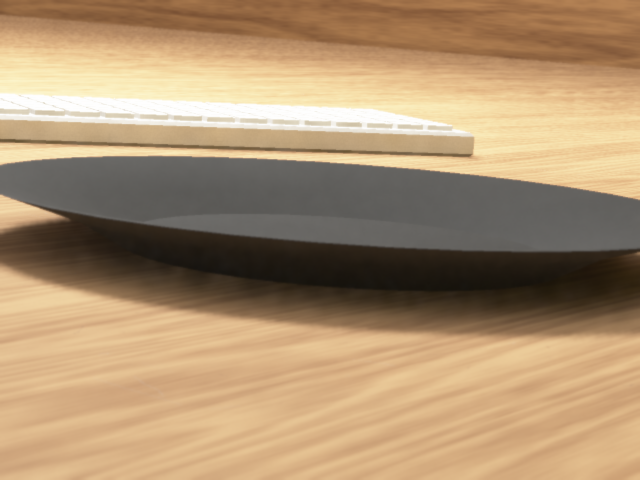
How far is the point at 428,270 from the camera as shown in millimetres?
549

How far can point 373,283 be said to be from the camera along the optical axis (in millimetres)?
558

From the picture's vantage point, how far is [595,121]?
150.3cm

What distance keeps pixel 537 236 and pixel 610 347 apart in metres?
0.178

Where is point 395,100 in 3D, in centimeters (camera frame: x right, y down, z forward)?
(6.5, -12.0, 160.9)

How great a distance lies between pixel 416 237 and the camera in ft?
2.173

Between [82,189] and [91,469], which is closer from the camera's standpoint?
[91,469]

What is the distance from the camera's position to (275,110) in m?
1.100

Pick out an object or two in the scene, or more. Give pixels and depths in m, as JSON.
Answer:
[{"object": "keyboard", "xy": [223, 127], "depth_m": 1.008}]

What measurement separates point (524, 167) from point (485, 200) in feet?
1.040

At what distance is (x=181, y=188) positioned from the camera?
2.310 ft

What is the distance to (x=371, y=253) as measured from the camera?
523mm

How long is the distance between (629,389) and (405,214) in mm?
275

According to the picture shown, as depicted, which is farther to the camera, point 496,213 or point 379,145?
point 379,145

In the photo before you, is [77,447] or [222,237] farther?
[222,237]

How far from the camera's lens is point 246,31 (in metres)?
3.413

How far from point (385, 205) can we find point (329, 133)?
1.047ft

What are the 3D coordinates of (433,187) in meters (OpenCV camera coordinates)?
(0.044, -0.020, 0.732)
